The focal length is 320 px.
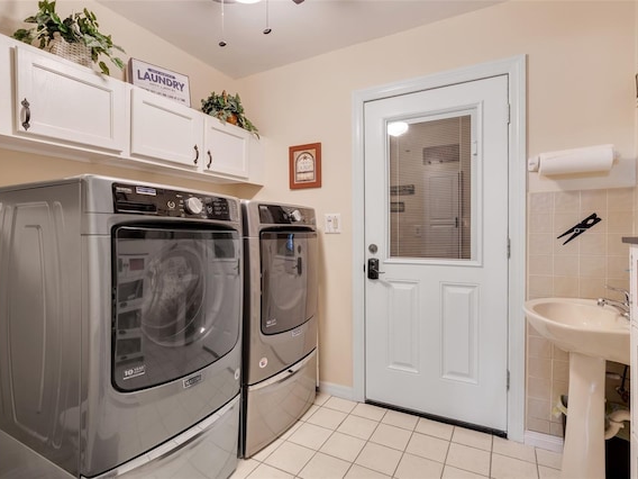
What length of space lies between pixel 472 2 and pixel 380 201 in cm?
125

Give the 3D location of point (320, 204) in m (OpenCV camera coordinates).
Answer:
(0.02, -0.27, 2.43)

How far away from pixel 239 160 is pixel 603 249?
2.31 m

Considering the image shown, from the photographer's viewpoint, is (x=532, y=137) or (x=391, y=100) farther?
(x=391, y=100)

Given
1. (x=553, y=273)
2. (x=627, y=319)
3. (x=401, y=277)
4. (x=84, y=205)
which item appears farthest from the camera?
(x=401, y=277)

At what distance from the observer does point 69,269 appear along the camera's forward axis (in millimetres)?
1121

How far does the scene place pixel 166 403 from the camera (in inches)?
50.2

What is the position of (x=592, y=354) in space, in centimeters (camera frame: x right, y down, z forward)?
(110, 46, 127)

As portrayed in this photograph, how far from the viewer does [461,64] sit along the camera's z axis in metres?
1.94

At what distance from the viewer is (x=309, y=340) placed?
217cm

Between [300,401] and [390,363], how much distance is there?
0.64 m

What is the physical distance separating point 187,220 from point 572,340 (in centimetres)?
161

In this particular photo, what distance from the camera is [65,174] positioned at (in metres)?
1.82

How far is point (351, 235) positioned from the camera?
2.31 meters

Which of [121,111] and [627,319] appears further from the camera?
[121,111]

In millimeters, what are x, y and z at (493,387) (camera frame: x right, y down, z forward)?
(1030, 869, 1871)

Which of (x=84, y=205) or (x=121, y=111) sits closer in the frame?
(x=84, y=205)

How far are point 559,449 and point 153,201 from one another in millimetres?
2334

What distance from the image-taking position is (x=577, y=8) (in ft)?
5.39

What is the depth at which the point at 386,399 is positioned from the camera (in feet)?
7.22

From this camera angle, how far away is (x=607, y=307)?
1.48 meters

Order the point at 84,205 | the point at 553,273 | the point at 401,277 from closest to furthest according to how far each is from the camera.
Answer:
the point at 84,205 → the point at 553,273 → the point at 401,277

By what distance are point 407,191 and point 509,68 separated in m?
0.88
